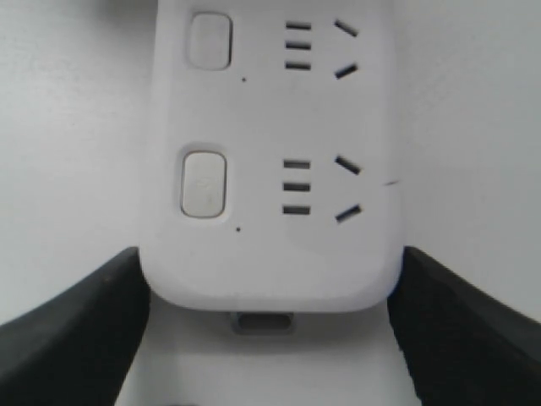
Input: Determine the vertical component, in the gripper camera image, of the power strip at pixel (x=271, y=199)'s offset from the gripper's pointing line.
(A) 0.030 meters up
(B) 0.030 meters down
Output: A
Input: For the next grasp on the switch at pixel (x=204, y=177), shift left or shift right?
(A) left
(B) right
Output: A
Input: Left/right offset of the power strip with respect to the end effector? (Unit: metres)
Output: 0.001 meters to the left
